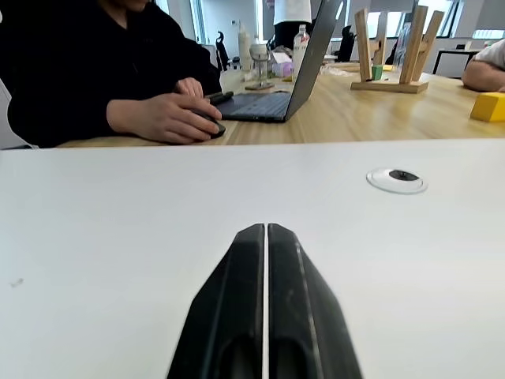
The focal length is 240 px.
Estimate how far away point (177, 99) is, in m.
0.388
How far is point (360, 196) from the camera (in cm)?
22.3
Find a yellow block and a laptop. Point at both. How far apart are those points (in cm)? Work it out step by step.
Yellow block: at (490, 104), depth ≈ 40.9 cm
Laptop: at (276, 106), depth ≈ 53.0 cm
Difference in the image plane ≈ 36.5 cm
Depth difference = 53.0 - 40.9 = 12.1 cm
Total distance = √(difference in the image plane² + depth difference²) = √(36.5² + 12.1²) = 38.5 cm
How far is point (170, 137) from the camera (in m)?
0.384
